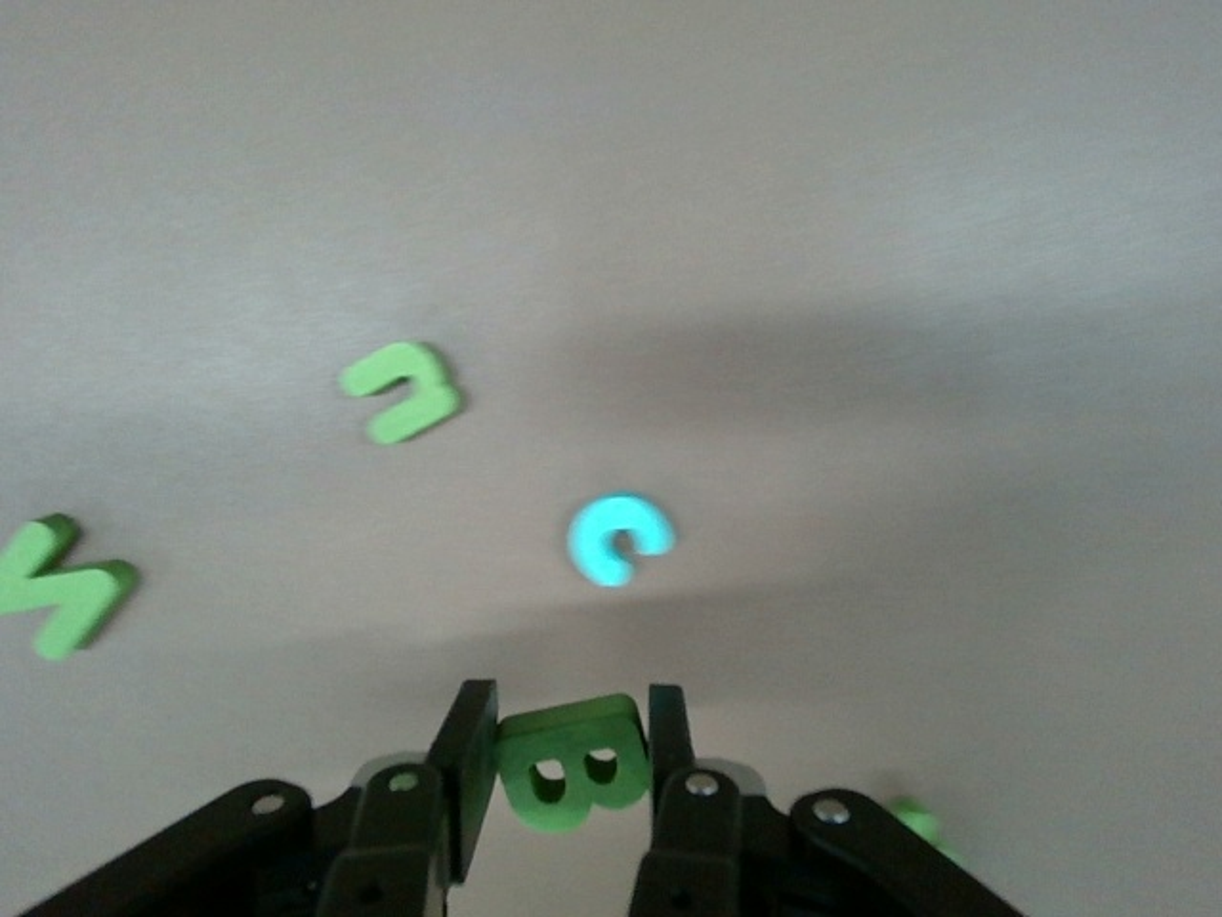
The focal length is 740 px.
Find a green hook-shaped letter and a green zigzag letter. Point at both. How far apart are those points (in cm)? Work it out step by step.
Green hook-shaped letter: pixel (432, 392), depth ≈ 19.4 cm
Green zigzag letter: pixel (60, 585), depth ≈ 20.1 cm
Difference across the image ≈ 11.6 cm
Depth difference = 20.1 − 19.4 = 0.7 cm
Distance = √(difference across the image² + depth difference²) = √(11.6² + 0.7²) = 11.6 cm
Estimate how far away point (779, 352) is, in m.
0.200
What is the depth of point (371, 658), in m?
0.212
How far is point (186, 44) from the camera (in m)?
0.186
